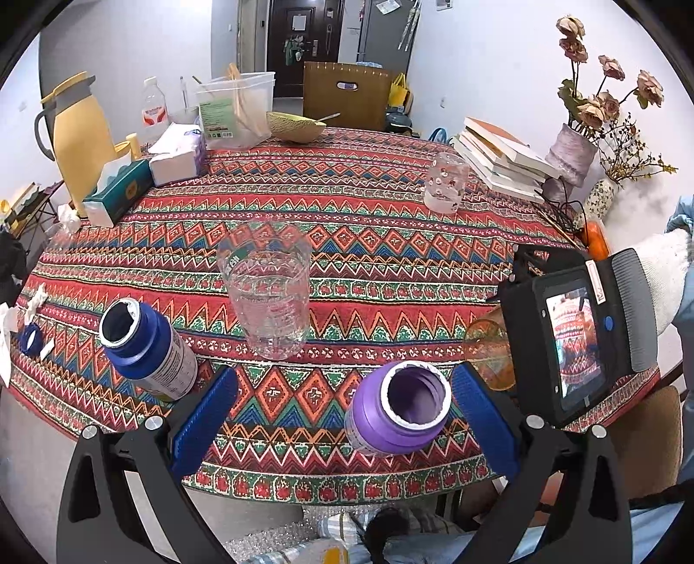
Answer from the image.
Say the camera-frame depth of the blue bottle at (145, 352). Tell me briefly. I'd say 14.4cm.
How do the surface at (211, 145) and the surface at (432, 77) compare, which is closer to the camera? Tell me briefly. The surface at (211, 145) is nearer the lens.
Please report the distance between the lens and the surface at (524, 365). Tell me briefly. Its depth is about 12.2cm.
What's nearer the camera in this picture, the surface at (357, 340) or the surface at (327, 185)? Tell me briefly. I'd say the surface at (357, 340).
